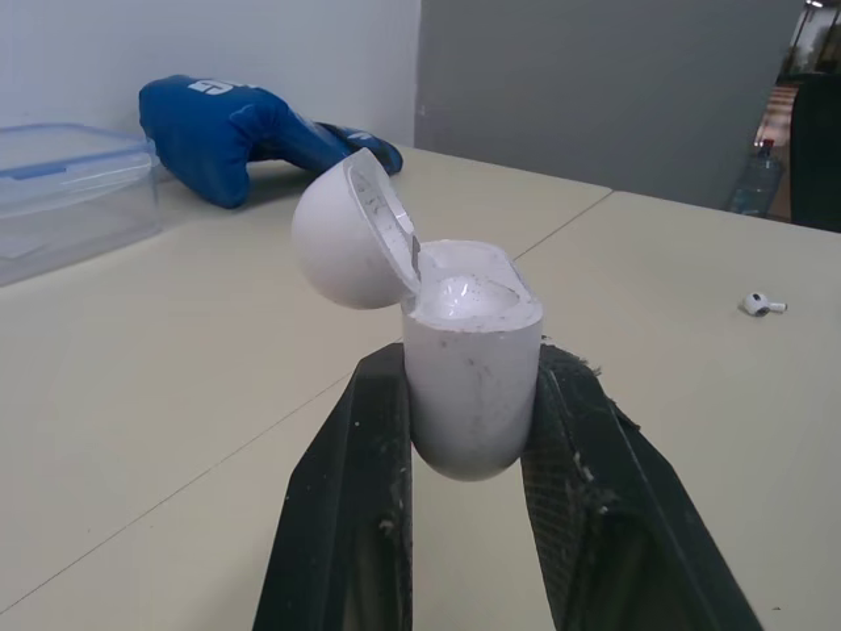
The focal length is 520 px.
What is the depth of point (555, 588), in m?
0.07
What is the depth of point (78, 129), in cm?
48.4
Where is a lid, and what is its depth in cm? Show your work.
Pixel: (355, 239)
Opposite edges: (321, 176), (387, 305)
Size in the image = √((387 − 321)² + (305 − 176)²) = 145 px
Physical size ≈ 2.1 cm
Depth = focal length × physical size / size in the image = 520 × 2.1 / 145 = 7.5 cm
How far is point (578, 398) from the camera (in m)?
0.07
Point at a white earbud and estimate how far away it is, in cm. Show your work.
Pixel: (757, 305)
Opposite edges: (743, 304), (786, 304)
Size in the image = 786 − 743 = 43 px
Physical size ≈ 3.4 cm
Depth = focal length × physical size / size in the image = 520 × 3.4 / 43 = 41.1 cm
